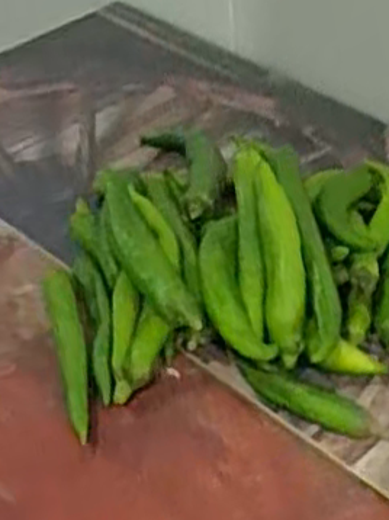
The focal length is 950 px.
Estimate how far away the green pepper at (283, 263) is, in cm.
56.5
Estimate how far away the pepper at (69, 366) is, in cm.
55.6
